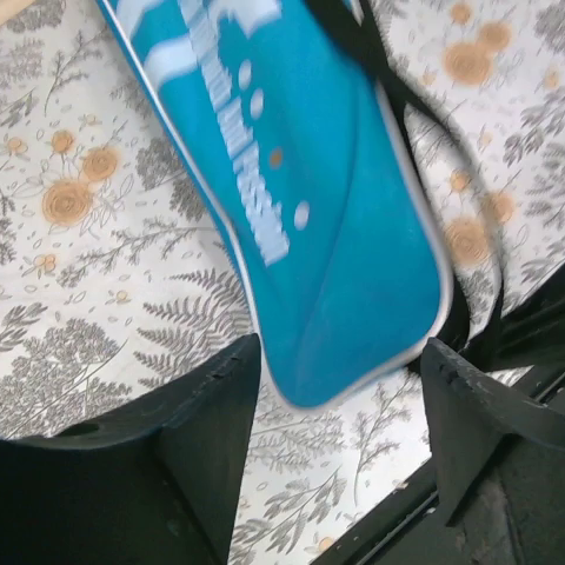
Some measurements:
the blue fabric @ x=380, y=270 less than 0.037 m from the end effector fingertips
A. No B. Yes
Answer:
A
